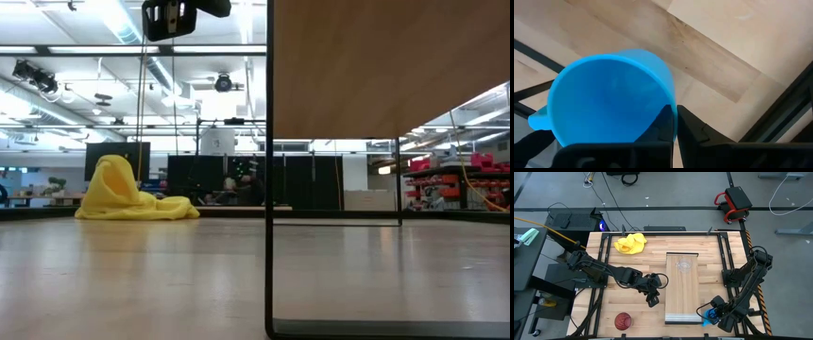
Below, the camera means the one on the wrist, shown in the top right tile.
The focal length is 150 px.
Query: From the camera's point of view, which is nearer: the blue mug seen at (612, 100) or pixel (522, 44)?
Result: The blue mug seen at (612, 100)
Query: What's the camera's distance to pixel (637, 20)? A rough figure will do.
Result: 16 centimeters
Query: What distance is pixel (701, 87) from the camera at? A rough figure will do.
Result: 18 centimeters
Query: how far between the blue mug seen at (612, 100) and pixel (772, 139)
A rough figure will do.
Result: 19 centimeters
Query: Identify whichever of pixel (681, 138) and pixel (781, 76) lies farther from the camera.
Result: Pixel (781, 76)
